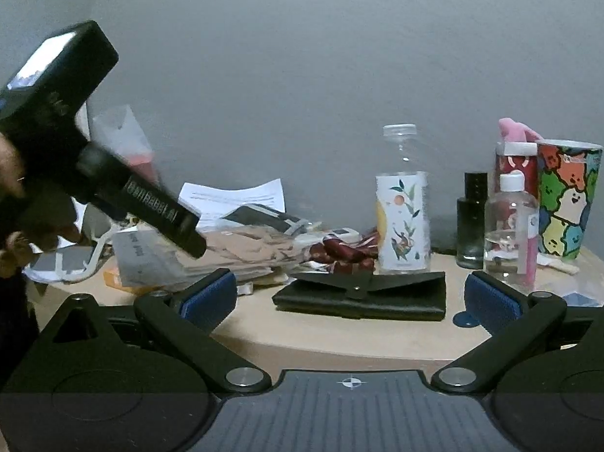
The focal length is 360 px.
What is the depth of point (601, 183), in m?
0.539
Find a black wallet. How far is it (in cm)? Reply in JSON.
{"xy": [360, 295], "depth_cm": 31.9}
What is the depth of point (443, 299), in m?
0.312
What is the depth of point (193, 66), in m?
0.719
